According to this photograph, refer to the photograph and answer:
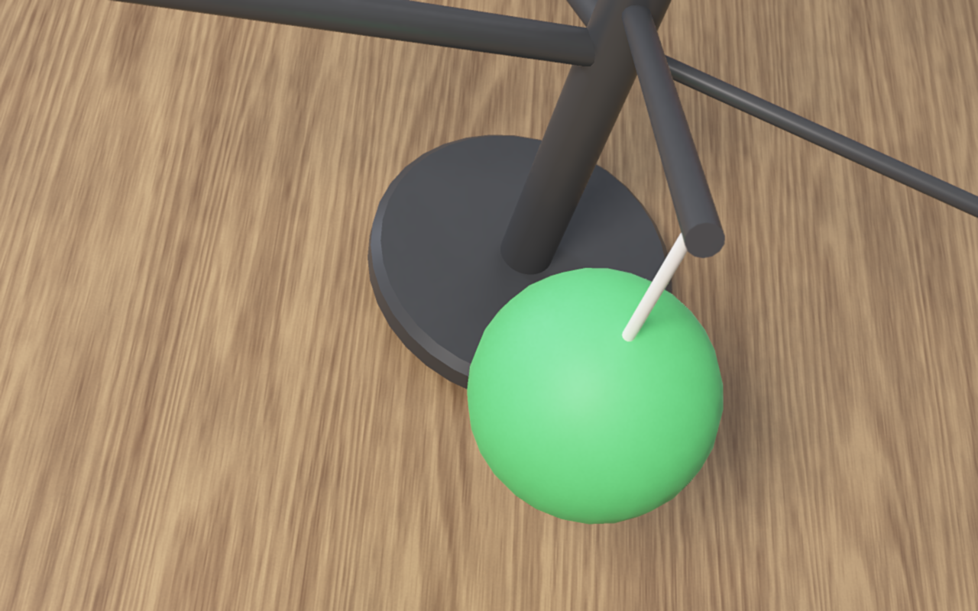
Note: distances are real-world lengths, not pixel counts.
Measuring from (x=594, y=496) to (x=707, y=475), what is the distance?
0.157 metres

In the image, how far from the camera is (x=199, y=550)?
40.9cm

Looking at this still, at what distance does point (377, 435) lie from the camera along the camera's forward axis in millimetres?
442

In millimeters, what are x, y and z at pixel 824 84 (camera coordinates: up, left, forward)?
(93, -142, 574)

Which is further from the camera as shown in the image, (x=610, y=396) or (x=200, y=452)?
(x=200, y=452)

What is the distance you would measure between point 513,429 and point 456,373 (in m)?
0.139

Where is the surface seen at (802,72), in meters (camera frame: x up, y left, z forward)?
(0.099, -0.133, 0.575)

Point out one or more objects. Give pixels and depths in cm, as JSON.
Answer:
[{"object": "ball", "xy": [594, 397], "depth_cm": 30.3}]

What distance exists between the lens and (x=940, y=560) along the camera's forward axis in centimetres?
46.3

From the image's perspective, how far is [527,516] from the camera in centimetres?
43.8

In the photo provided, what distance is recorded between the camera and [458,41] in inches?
14.31

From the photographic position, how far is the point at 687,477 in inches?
12.62

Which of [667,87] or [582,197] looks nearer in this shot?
[667,87]

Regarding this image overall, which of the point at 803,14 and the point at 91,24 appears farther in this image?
the point at 803,14

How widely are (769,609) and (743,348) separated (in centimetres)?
9.8

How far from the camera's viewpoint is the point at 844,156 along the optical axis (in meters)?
0.383

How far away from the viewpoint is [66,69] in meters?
0.492

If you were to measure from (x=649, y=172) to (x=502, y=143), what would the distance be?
0.064 metres
